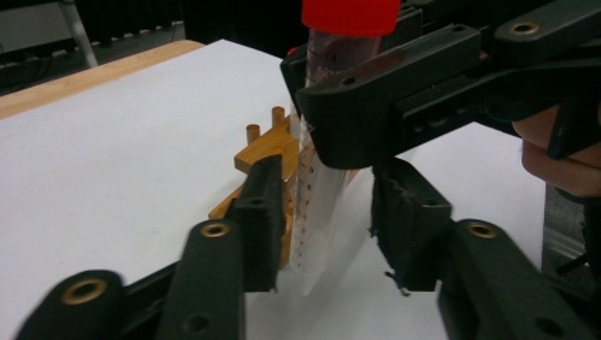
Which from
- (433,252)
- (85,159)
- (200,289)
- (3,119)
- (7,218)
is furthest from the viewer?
(3,119)

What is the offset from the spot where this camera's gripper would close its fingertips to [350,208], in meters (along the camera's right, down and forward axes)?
(0.033, 0.025, 0.147)

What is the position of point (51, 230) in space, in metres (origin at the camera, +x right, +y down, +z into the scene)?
(-0.184, 0.044, 0.225)

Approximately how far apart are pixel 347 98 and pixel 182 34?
8.251ft

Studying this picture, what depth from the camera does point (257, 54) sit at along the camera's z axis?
1.617 ft

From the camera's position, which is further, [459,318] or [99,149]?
[99,149]

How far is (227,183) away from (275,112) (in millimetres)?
83

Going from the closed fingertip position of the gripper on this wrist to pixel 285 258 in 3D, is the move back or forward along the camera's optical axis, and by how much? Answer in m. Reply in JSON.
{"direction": "forward", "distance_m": 0.098}

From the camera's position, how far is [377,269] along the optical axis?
21.9 cm

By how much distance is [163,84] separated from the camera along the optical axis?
401 millimetres

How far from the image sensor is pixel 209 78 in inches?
16.58

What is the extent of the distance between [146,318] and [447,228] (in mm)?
69

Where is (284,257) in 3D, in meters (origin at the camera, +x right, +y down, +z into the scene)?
(-0.011, 0.059, 0.211)

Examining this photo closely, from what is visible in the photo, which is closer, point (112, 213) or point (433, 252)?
point (433, 252)

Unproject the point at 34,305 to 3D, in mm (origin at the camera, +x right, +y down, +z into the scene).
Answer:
(-161, 82, 185)

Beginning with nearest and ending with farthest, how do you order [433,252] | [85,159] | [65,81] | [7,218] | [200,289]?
[200,289] → [433,252] → [7,218] → [85,159] → [65,81]

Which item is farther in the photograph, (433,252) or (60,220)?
(60,220)

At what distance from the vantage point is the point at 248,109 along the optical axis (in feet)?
1.209

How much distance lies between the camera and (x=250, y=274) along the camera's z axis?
80 millimetres

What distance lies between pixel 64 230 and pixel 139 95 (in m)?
0.205

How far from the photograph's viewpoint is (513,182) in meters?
0.303

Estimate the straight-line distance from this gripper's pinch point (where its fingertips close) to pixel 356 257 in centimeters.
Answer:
12.9

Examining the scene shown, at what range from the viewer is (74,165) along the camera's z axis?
0.911ft

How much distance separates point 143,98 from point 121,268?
0.236 metres

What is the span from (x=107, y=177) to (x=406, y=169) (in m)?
0.270

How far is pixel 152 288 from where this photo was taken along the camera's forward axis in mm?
66

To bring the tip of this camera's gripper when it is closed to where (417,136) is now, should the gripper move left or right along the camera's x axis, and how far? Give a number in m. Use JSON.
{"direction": "right", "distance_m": 0.019}
